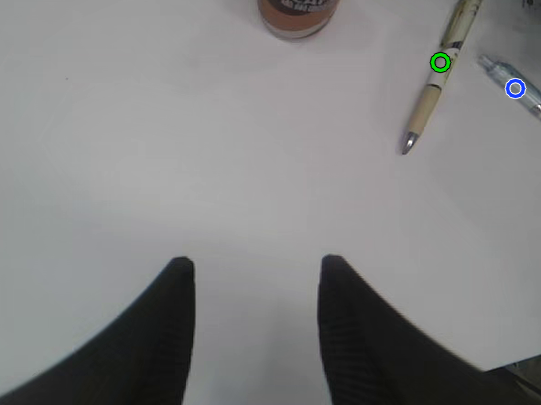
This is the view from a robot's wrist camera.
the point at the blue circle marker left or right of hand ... right
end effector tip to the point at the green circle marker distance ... 11.1in
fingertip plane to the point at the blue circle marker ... 9.5in
